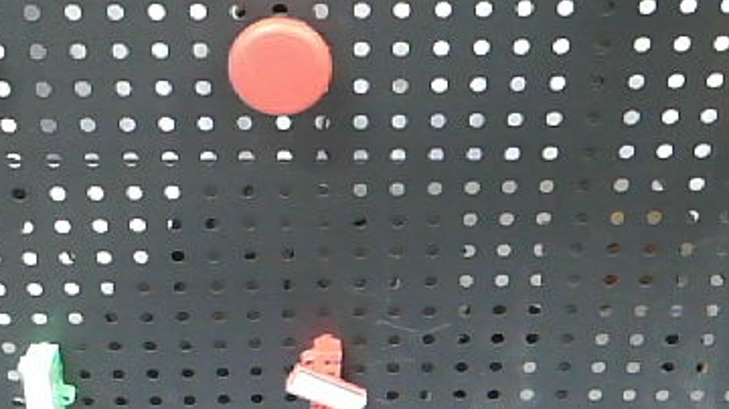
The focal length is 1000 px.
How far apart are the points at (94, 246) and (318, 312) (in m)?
0.10
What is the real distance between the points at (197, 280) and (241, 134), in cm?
7.2
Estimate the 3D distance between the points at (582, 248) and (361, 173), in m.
0.10
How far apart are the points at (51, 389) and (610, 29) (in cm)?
28.4
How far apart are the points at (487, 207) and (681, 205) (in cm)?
8.4
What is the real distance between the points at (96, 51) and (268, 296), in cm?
13.1
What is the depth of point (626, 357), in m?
0.46
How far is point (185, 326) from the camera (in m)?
0.45
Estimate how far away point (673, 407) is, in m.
0.47
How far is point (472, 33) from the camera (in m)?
0.39
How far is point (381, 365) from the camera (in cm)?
46.1
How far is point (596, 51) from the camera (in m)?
0.39
